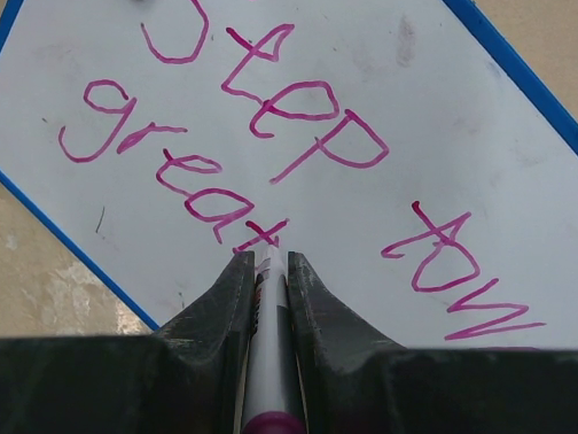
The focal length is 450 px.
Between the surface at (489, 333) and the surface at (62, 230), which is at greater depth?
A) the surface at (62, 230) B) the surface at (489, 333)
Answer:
A
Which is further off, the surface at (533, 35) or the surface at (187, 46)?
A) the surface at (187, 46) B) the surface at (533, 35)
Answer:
B
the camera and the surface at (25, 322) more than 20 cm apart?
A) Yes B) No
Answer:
A
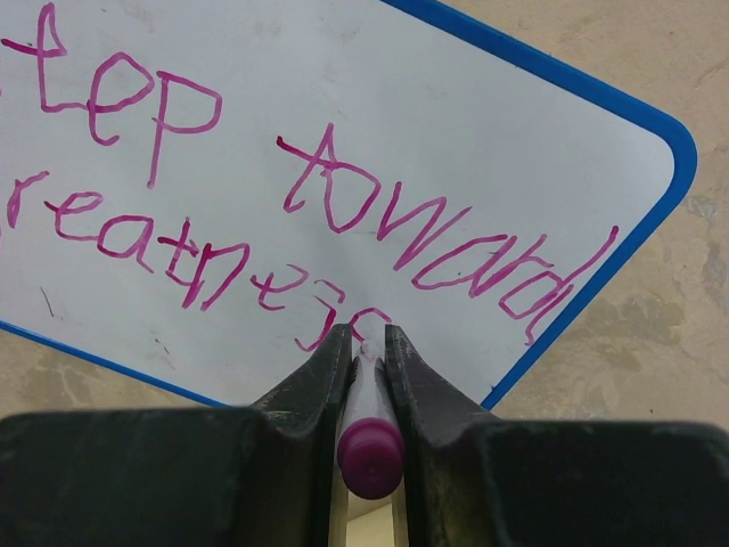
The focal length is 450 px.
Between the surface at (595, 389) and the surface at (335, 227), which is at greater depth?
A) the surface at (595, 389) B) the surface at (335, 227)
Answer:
A
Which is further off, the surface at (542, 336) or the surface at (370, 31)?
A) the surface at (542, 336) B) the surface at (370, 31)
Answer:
A
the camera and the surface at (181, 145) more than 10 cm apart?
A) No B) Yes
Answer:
B
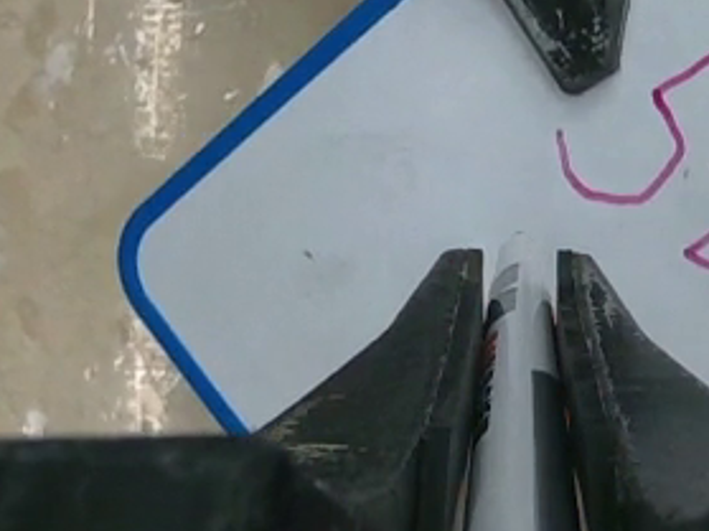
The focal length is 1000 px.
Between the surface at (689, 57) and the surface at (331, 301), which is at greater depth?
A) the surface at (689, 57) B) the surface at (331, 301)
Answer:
B
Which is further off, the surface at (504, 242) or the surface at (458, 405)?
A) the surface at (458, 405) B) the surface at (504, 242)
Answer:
B
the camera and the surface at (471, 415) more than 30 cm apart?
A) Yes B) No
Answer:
B
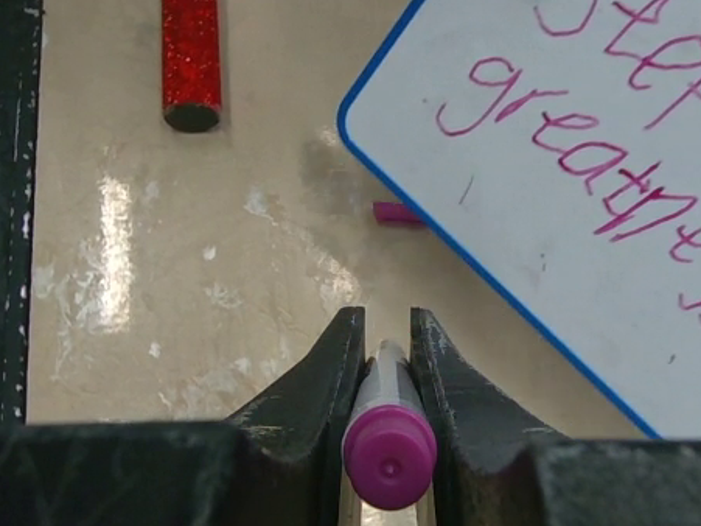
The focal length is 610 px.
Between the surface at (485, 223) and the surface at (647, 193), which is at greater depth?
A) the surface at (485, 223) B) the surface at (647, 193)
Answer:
A
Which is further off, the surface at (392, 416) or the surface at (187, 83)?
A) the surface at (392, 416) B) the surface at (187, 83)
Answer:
B
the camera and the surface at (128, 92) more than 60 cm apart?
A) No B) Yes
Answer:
A
